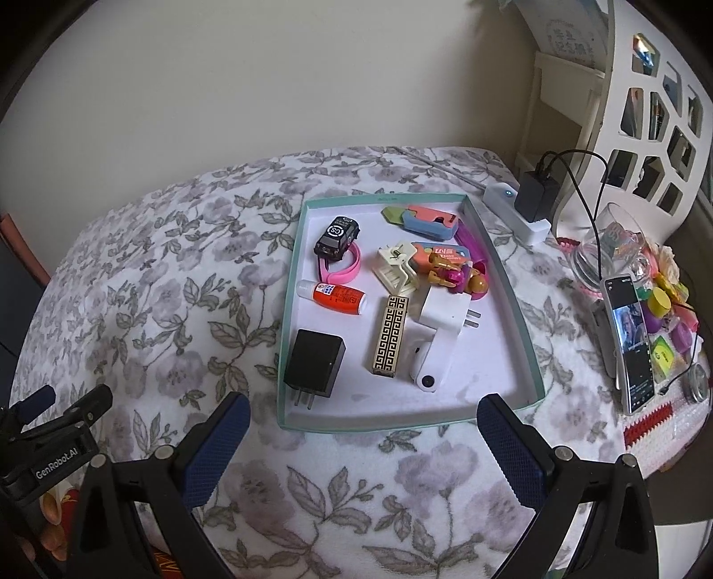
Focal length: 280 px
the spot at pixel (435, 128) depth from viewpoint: 18.8 inches
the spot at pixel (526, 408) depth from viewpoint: 8.5 inches
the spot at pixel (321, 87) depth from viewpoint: 16.0 inches
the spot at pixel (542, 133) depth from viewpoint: 16.8 inches
